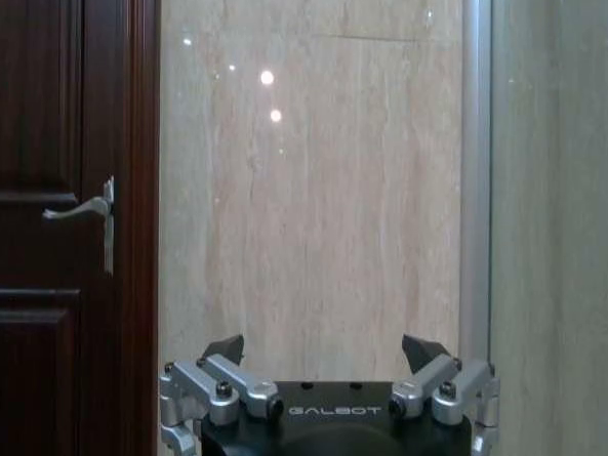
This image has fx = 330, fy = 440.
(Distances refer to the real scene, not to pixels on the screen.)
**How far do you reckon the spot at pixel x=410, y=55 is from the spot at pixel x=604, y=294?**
448 millimetres

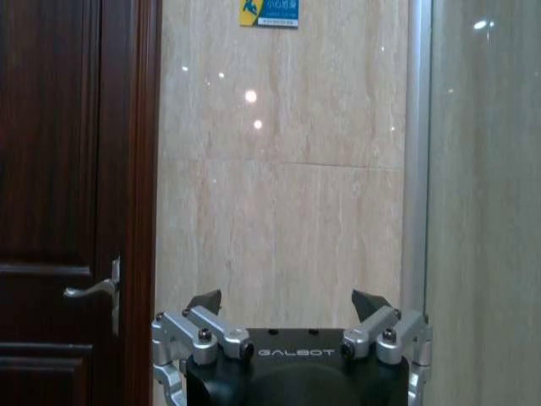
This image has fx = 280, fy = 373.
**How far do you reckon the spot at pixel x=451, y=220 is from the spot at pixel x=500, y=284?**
159 millimetres

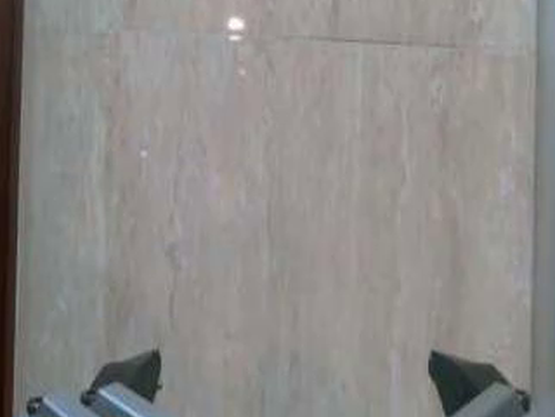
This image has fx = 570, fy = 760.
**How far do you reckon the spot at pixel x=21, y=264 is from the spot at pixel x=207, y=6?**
257 millimetres

